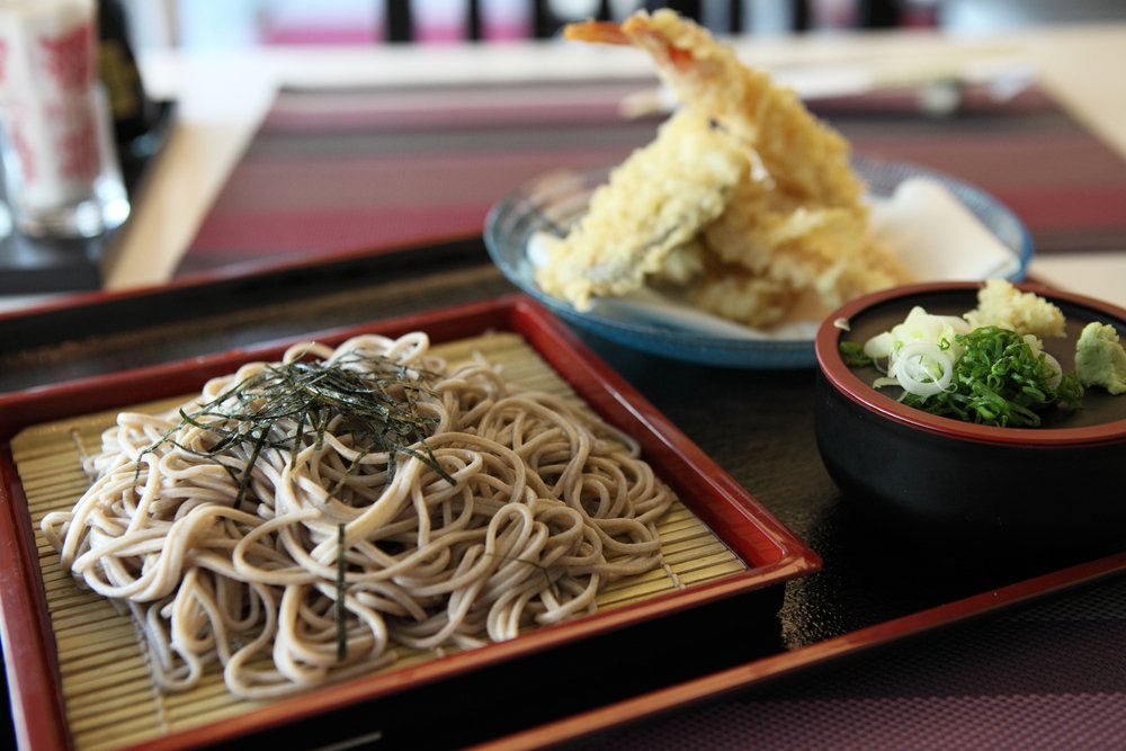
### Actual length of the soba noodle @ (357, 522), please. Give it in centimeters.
17.5 centimetres

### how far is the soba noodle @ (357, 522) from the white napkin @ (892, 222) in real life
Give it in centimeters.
28.5 centimetres

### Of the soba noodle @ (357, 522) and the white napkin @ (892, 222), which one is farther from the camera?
The white napkin

